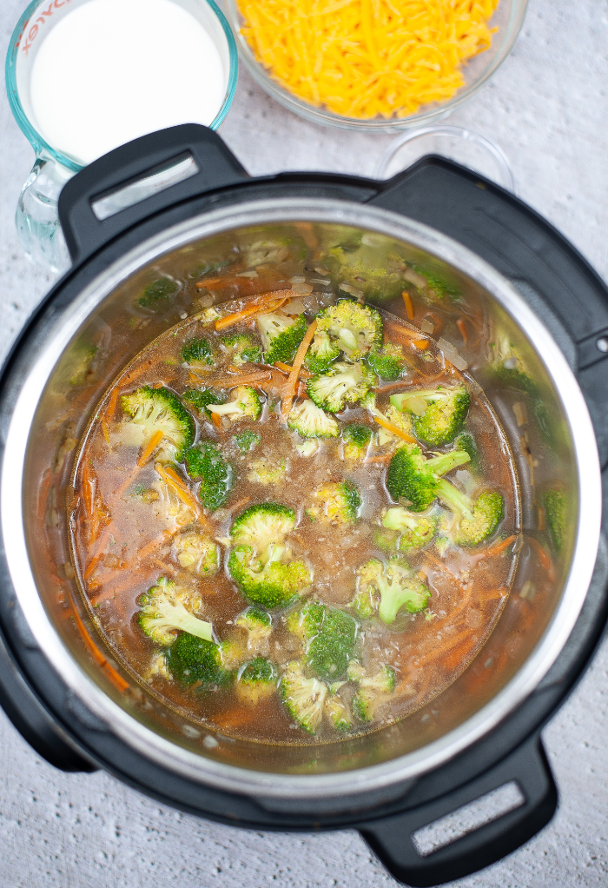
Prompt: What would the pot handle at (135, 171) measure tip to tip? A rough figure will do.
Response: 3 inches, roughly.

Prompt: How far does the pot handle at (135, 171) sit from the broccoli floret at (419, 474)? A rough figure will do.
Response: They're about 7 inches apart.

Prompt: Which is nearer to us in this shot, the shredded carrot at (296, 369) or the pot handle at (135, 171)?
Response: Should be the pot handle.

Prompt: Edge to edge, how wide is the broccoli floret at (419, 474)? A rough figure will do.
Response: My estimate is 1 inch.

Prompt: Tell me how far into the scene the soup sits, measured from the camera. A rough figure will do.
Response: The camera is 15 inches from the soup.

